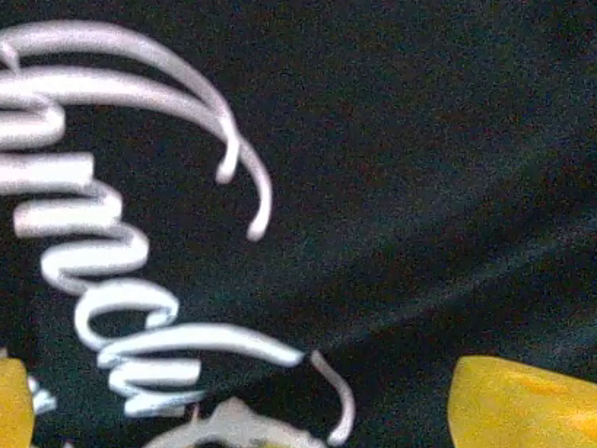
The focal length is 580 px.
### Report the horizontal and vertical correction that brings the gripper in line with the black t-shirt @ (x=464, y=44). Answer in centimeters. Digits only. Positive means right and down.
+6.0, -3.7

